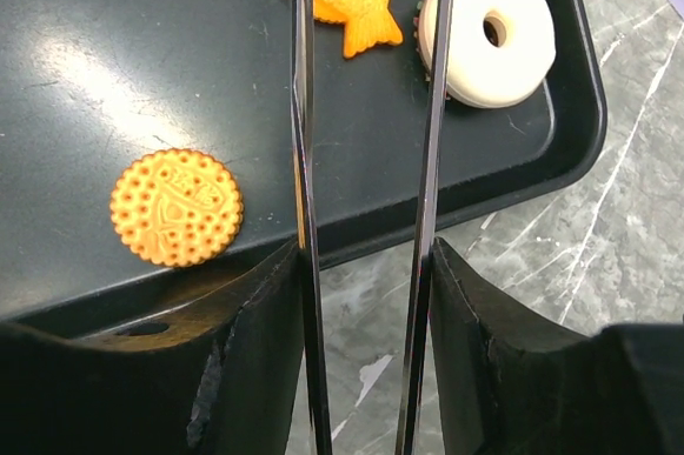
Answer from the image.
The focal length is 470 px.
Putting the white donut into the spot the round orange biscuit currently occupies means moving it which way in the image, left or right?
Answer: Left.
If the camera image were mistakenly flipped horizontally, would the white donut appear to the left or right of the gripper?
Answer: Left.
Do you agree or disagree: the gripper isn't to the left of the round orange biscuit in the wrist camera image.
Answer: Agree.
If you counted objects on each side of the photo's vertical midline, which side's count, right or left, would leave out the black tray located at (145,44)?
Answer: Right.
